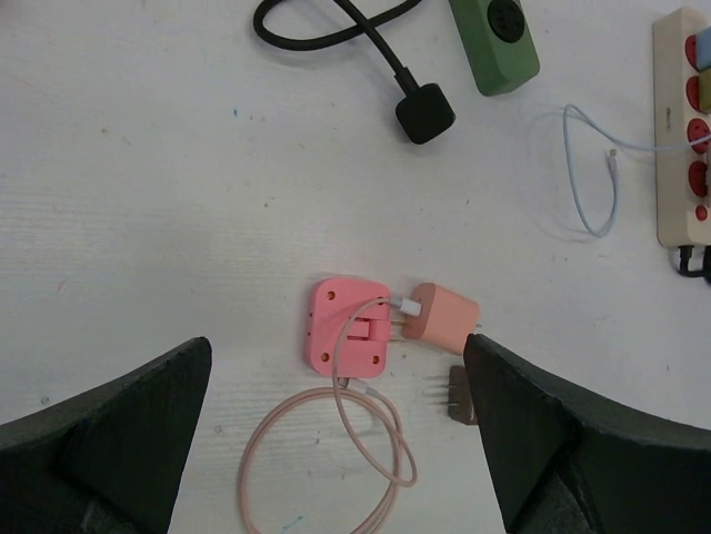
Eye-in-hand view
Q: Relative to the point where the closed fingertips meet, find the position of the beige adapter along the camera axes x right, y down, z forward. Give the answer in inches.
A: (2.7, 0.4, 6.0)
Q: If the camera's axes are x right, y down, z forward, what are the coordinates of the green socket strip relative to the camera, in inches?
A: (4.0, -7.5, 13.2)
